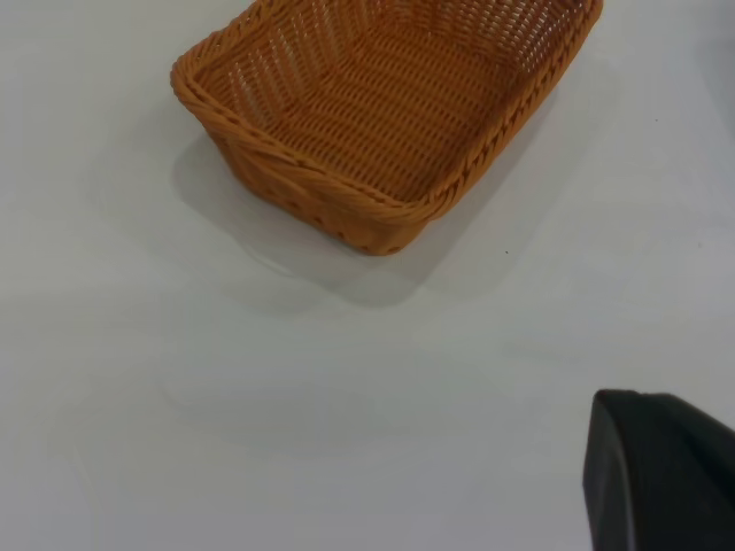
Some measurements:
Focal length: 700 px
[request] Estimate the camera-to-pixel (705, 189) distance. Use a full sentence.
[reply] Looking through the camera, pixel (705, 189) is about 21.4 inches away.
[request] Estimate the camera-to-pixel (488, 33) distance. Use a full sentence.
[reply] Looking through the camera, pixel (488, 33) is about 22.5 inches away.
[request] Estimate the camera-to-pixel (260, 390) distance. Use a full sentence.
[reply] Looking through the camera, pixel (260, 390) is about 16.5 inches away.
